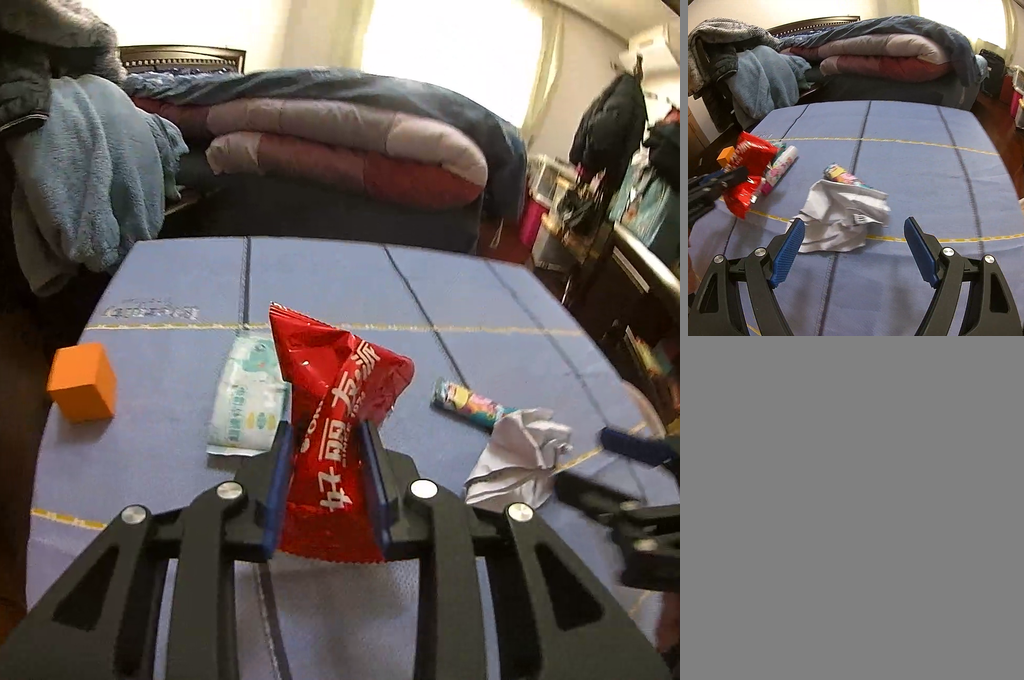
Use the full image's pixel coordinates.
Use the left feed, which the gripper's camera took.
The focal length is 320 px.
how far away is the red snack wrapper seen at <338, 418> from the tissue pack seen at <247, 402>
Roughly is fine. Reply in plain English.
Just about 90 mm.
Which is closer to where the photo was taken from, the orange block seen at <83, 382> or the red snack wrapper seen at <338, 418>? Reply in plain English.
Should be the red snack wrapper.
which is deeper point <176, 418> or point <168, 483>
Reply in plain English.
Point <176, 418> is more distant.
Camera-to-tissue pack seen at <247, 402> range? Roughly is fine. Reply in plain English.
That's 179 mm.
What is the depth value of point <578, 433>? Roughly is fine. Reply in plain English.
It's about 222 mm away.
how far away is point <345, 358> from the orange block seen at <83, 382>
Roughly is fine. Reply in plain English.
148 mm
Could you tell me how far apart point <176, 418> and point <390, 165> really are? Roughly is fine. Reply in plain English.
roughly 499 mm
